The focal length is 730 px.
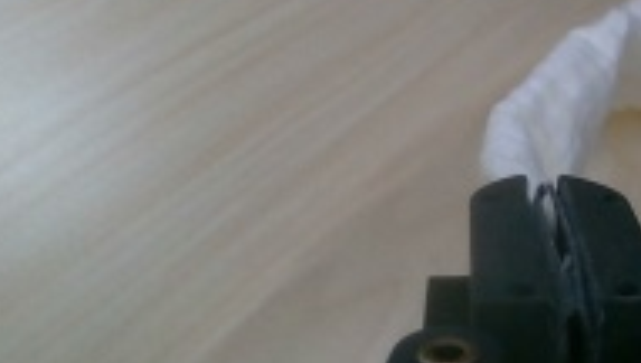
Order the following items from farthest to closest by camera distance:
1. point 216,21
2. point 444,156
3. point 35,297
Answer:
1. point 216,21
2. point 444,156
3. point 35,297

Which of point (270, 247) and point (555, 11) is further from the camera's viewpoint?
point (555, 11)

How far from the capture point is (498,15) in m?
0.31

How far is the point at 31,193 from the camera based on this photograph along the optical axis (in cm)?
25.5

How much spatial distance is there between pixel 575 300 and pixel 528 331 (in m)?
0.01

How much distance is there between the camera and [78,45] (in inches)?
12.22

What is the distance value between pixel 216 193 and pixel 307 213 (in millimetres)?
31

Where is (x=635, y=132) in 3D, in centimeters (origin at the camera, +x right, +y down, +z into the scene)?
(11.6, -1.8, 25.3)

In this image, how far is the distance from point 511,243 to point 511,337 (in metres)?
0.01

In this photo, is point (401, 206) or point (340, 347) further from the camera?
point (401, 206)

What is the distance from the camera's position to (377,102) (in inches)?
10.90

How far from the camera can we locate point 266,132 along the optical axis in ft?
0.88

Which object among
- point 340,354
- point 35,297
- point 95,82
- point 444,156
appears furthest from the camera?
point 95,82

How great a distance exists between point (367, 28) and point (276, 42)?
0.04 m

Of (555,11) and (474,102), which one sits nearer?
(474,102)

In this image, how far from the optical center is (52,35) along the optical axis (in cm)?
31.6

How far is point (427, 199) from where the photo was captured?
9.47 inches

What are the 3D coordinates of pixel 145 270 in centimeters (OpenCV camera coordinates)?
(-5.0, 2.6, 22.9)

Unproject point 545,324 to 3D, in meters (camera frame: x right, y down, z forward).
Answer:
(0.024, 0.015, 0.074)

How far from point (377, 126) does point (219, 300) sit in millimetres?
88

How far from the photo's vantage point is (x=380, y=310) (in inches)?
8.35

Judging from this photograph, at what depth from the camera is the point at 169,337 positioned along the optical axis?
0.21 m

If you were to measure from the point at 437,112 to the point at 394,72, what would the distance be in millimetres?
29
